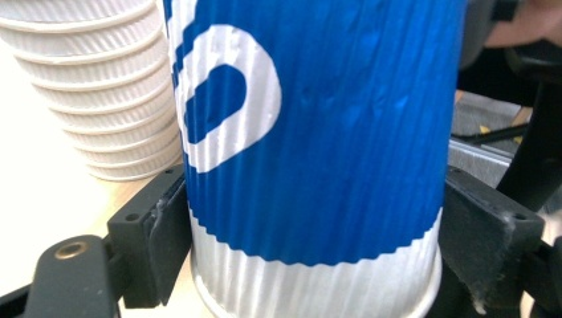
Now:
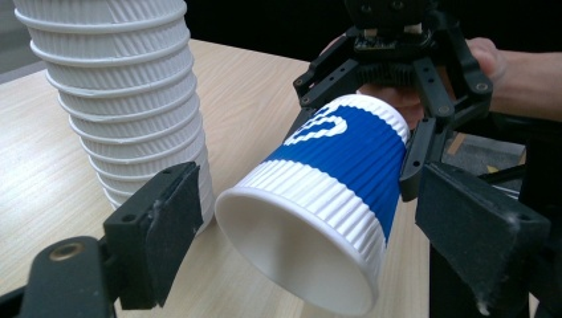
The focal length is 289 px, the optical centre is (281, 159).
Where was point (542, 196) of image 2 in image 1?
[544, 149]
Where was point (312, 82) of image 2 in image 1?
moved
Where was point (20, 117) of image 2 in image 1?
out of view
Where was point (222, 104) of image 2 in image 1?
hidden
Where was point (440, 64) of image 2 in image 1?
out of view
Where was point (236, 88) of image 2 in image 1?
hidden
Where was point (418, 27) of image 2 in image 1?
out of view
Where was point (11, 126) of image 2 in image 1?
out of view
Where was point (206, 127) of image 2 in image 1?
hidden
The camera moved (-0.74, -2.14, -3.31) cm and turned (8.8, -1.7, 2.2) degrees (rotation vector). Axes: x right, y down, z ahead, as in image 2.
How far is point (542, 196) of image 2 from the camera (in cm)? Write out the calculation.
Same point in image 1: (544, 149)
Lens distortion: small
Corrected for the turn = (544, 149) rotated by (-8.8, 1.7, -2.2) degrees = (561, 183)
Shift in x = 561 - 542 = 19 px
Pixels from centre = 561 - 281 = 280 px
Depth = (focal length * move right - pixels from centre * move ahead) / shift = (289 * (-0.74) - 280 * (-3.31)) / 19 = (-213.86 - (-926.8)) / 19 = 712.94 / 19 = 37.5 cm
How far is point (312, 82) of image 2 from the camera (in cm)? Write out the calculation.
Same point in image 1: it moved, so can't triangulate
Depth: about 20.6 cm
